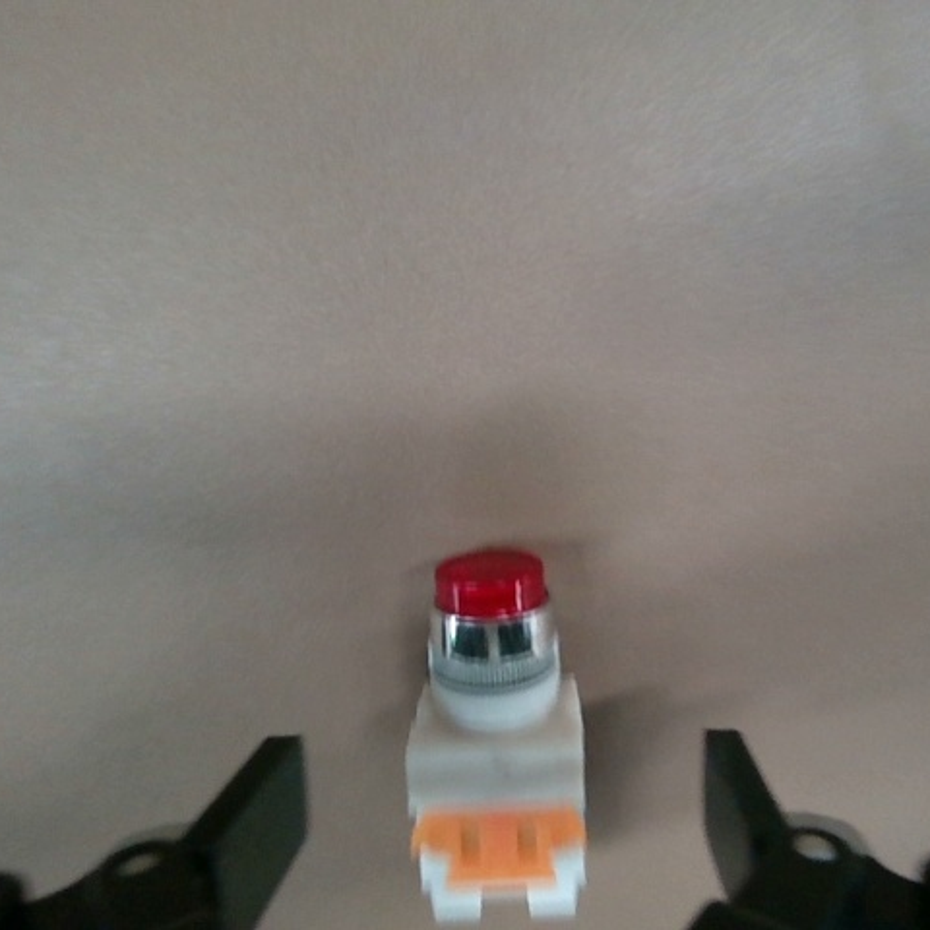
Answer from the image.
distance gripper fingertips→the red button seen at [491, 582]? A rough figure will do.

4 centimeters

